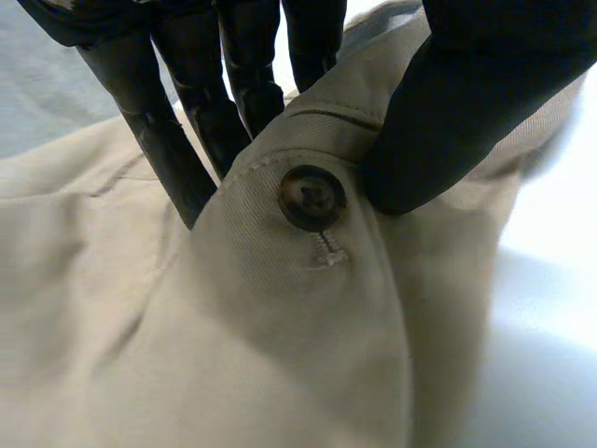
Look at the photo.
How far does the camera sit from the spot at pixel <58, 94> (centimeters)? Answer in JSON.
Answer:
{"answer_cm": 53.7}
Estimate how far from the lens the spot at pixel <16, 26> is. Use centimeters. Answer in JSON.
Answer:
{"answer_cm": 49.7}
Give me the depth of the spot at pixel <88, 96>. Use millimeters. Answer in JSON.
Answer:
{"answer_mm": 562}
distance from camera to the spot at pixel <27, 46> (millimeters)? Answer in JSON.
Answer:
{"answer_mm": 507}
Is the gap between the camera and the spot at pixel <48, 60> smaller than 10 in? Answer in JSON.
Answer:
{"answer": false}
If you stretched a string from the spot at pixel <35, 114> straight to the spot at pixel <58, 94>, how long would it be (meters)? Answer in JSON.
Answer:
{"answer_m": 0.043}
